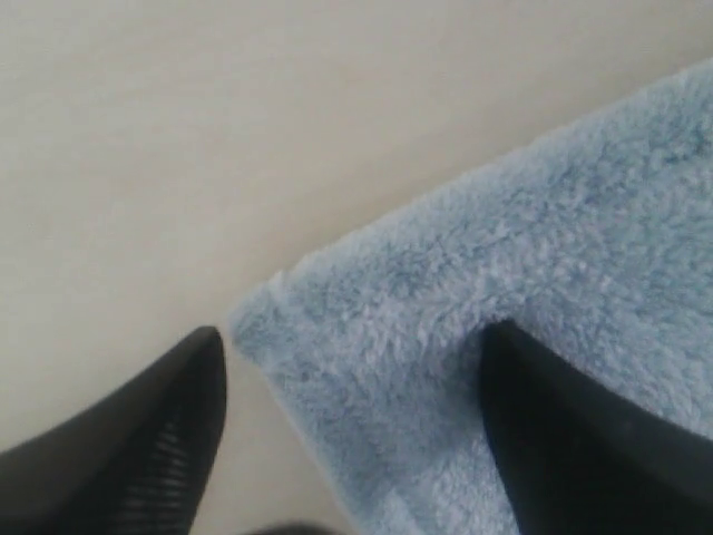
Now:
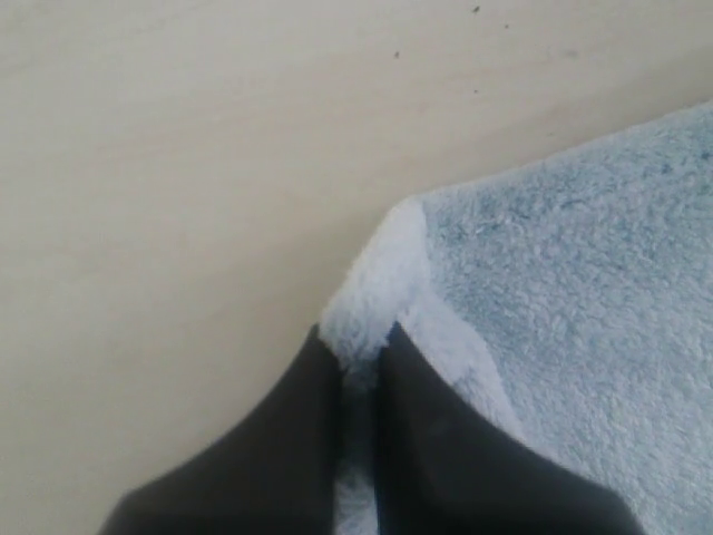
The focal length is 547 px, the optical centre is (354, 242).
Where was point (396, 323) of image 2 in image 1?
moved
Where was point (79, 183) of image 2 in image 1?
[103, 73]
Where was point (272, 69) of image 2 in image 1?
out of view
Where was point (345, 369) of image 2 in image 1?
on the gripper
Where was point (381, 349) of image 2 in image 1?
on the gripper
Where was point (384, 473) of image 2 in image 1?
on the gripper
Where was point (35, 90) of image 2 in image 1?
out of view
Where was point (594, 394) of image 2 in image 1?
out of view
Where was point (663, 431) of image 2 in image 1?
out of view
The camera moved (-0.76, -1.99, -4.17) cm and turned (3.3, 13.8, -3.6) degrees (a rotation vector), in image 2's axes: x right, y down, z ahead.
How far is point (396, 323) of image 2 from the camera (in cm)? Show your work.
In image 1: it moved, so can't triangulate
Estimated depth ~ 11.3 cm
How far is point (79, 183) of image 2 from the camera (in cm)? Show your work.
In image 1: (103, 73)
Lens distortion: small
With the camera's turn undone = (103, 73) rotated by (-3.3, -13.8, 3.6) degrees = (-61, 62)
Shift in x = -61 - 79 = -140 px
Pixels from centre = -61 - 354 = -415 px
Depth = (focal length * move right - pixels from centre * move ahead) / shift = (547 * (-0.76) - (-415) * (-4.17)) / (-140) = (-415.72 - 1730.55) / (-140) = -2146.27 / (-140) = 15.3 cm
